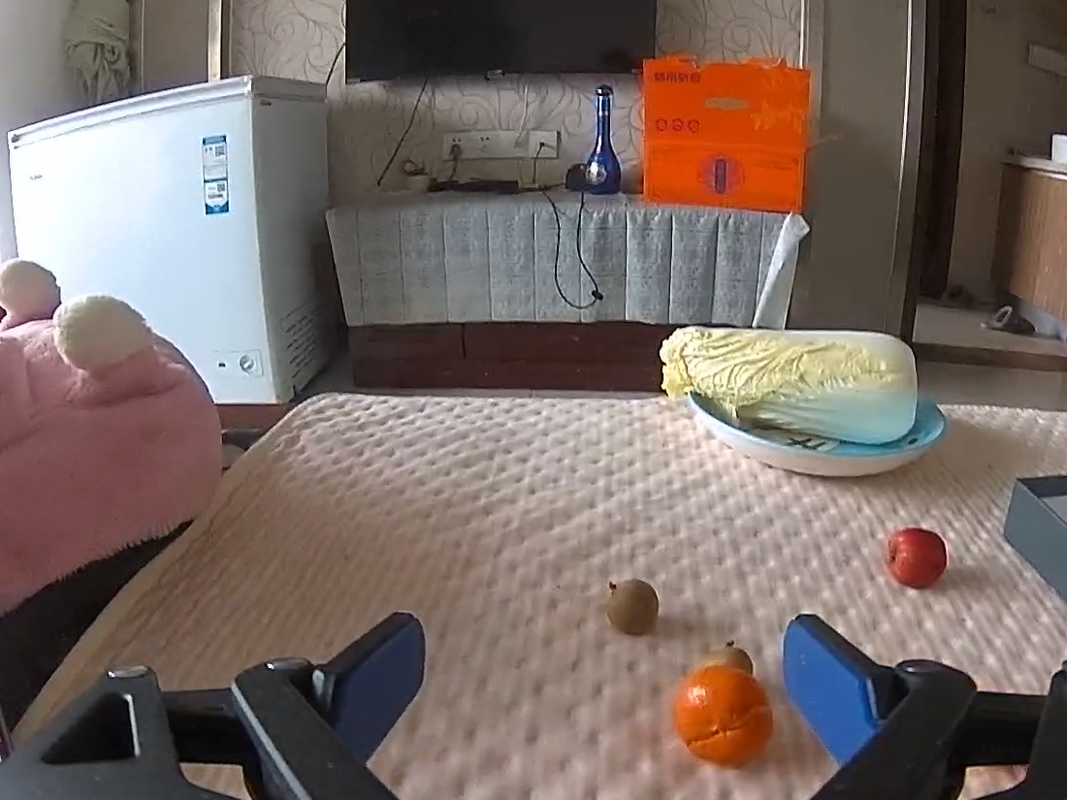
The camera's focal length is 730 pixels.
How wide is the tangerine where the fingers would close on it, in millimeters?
37 millimeters, roughly.
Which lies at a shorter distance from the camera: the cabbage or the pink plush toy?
The pink plush toy is closer.
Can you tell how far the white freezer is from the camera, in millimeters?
1491 millimeters from the camera.
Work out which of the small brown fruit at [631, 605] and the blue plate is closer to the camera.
The small brown fruit sits closer.
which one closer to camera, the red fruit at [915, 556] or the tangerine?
Should be the tangerine.
